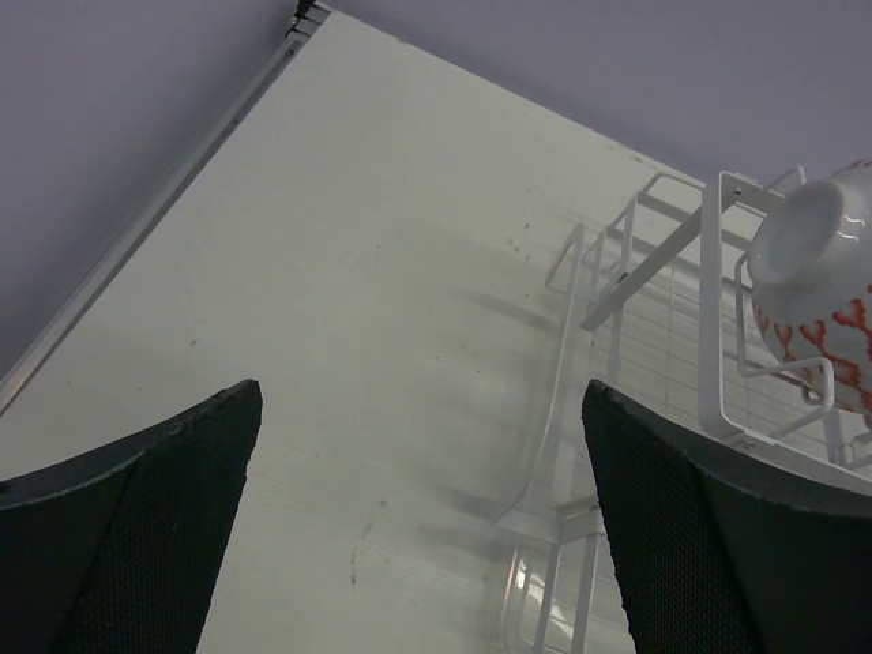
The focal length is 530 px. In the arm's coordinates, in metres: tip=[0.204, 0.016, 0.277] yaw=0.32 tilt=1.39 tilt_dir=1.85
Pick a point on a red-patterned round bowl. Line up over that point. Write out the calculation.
Red-patterned round bowl: at (810, 255)
Where the gripper would land: (328, 558)
Error right in the image: about 0.154 m
Error up in the image: about 0.078 m
Image right, in the arm's axes = (cos(yaw), sin(yaw)) = (cos(0.32), sin(0.32)) = (0.949, 0.315)
Image up, in the arm's axes = (-sin(yaw), cos(yaw)) = (-0.315, 0.949)
Move = error right * image right + error up * image up = 0.154 * (0.949, 0.315) + 0.078 * (-0.315, 0.949) = (0.122, 0.123) m
New position = tip + move = (0.204, 0.016) + (0.122, 0.123) = (0.326, 0.139) m
Distance to move = sqrt(0.122^2 + 0.123^2) = 0.173 m
Already lined up (within 0.02 m)? 0.173 >= 0.02, so no
